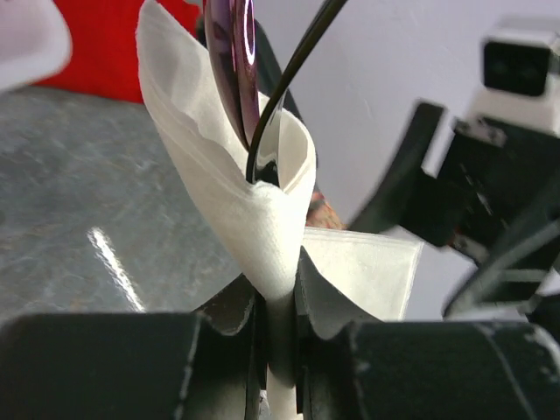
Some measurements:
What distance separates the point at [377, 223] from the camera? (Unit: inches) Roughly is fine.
10 in

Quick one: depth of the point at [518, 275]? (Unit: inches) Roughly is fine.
8 in

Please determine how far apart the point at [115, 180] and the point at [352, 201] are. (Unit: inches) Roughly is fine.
24 in

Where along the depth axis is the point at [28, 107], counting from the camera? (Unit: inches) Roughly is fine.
12 in

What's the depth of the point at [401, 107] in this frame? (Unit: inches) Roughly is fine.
29 in

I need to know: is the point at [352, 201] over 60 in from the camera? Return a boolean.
False

